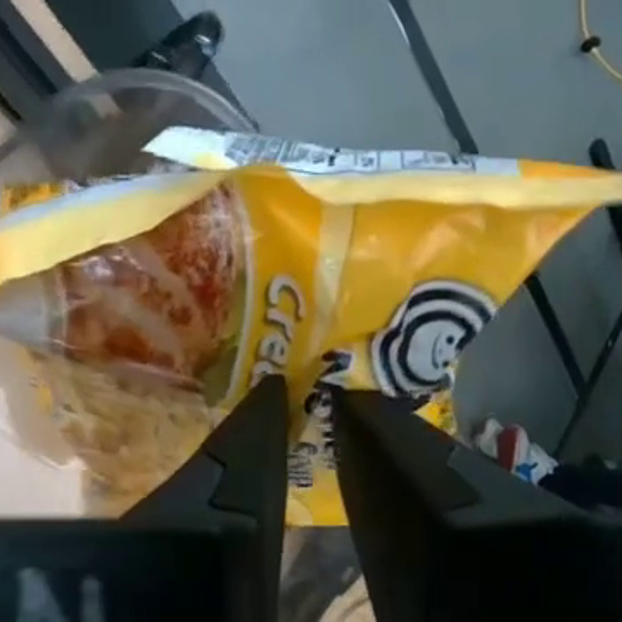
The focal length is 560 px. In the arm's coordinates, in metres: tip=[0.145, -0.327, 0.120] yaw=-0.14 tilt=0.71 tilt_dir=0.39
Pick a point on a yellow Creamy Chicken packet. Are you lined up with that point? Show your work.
Yellow Creamy Chicken packet: at (292, 296)
Spot straight below the gripper: (89, 353)
Error right in the picture ≈ -0.012 m (as if seen from straight overhead; perspective puts the point's pixel right of the landing spot)
Error up in the picture ≈ 0.022 m
Picture right, in the arm's axes = (cos(yaw), sin(yaw)) = (cos(-0.14), sin(-0.14)) = (0.990, -0.140)
Picture up, in the arm's axes = (-sin(yaw), cos(yaw)) = (0.140, 0.990)
Move = error right * picture right + error up * picture up = -0.012 * (0.990, -0.140) + 0.022 * (0.140, 0.990) = (-0.009, 0.023) m
Target = tip + move = (0.145, -0.327) + (-0.009, 0.023) = (0.136, -0.304) m
Length of the move = sqrt((-0.009)^2 + 0.023^2) = 0.025 m
Lined up (within 0.02 m)? 0.025 >= 0.02, so no
